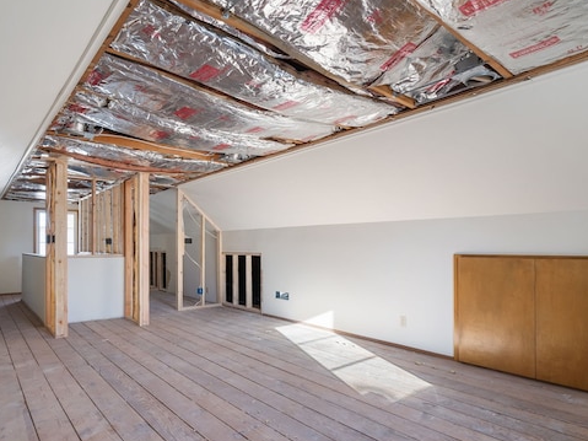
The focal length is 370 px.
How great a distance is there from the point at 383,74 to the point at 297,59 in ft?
1.84

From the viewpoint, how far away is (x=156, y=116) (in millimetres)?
2937

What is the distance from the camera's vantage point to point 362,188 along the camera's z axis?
4.00 m

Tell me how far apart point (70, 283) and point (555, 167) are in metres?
5.73

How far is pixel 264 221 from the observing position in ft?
18.6

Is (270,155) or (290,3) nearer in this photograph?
(290,3)

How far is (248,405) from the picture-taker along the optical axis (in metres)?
2.64

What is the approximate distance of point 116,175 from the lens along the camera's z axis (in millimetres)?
5398

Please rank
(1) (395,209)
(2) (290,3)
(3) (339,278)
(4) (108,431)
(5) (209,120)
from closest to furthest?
(2) (290,3), (4) (108,431), (5) (209,120), (1) (395,209), (3) (339,278)

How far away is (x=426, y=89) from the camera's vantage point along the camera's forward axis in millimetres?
2569

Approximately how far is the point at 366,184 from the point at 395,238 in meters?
0.77

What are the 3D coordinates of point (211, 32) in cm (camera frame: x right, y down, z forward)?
(-43, -96, 188)

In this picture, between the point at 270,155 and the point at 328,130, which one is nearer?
the point at 328,130

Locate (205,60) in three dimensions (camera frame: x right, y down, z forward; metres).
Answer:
(-0.51, -0.92, 2.11)

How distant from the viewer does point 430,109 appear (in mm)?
2821

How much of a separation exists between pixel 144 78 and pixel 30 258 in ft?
18.3

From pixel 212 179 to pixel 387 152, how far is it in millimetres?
2909

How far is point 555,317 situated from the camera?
10.8 ft

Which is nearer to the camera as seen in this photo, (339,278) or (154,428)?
(154,428)

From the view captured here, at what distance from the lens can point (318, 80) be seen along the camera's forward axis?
8.03ft

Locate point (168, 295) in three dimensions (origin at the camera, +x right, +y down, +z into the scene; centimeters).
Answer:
(-266, 159, 760)

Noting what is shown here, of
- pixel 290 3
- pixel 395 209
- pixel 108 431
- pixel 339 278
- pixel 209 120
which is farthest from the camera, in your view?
pixel 339 278

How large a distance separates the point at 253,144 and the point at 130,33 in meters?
1.97
